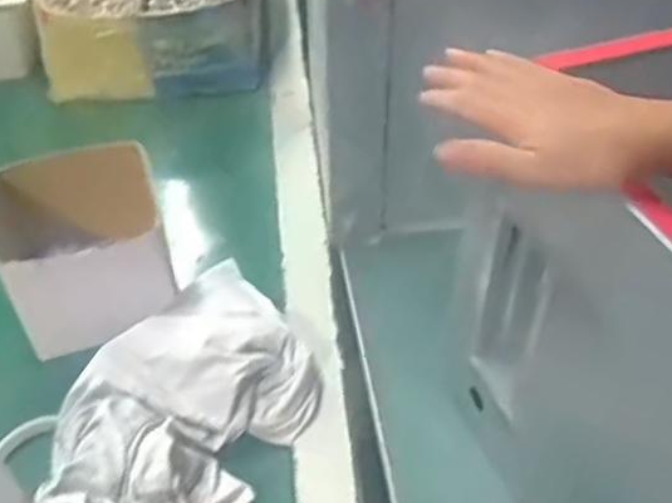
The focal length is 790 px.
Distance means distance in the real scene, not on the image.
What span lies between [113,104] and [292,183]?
0.29 m

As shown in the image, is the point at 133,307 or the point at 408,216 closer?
the point at 133,307

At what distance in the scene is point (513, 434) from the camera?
54.8 centimetres

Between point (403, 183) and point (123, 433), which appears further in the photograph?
point (403, 183)

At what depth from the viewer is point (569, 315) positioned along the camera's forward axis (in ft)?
1.51

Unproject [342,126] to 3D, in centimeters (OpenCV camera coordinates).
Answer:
(0.6, -11.3, 70.9)

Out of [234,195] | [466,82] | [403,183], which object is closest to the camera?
[466,82]

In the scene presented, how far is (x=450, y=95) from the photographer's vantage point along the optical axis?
0.44 meters

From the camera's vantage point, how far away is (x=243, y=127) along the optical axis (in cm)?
102.6

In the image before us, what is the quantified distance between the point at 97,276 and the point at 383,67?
0.963 ft

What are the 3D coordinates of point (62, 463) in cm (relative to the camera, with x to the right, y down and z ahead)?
(-19.4, 15.0, 58.1)

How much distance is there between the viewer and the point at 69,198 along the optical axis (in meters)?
0.76

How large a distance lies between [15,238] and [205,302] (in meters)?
0.20

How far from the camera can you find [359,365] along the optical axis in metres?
0.69

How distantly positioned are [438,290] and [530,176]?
36.7 centimetres

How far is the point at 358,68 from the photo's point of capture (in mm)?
662

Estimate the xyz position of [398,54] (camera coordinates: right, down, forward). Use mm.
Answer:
(52, -163, 647)

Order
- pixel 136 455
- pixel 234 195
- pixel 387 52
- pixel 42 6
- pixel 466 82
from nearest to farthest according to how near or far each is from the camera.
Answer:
pixel 466 82, pixel 136 455, pixel 387 52, pixel 42 6, pixel 234 195

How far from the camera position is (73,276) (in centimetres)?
65.6

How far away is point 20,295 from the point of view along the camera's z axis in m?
0.65

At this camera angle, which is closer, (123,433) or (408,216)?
(123,433)

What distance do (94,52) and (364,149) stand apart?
384 mm

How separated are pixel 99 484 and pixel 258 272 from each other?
0.59 meters
